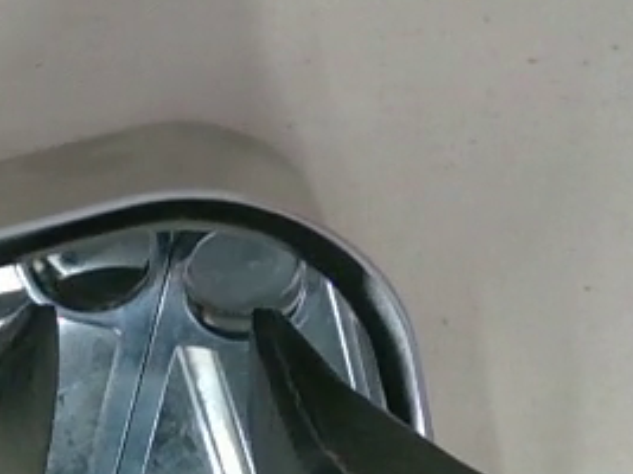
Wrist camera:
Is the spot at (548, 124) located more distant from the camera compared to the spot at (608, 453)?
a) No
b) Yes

a)

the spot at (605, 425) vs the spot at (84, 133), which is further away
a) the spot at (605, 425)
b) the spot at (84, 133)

a)

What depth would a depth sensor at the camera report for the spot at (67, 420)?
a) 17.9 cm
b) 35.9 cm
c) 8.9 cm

a)

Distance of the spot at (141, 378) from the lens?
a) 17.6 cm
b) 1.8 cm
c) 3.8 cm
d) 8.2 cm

a)

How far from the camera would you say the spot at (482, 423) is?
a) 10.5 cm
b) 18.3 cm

b)

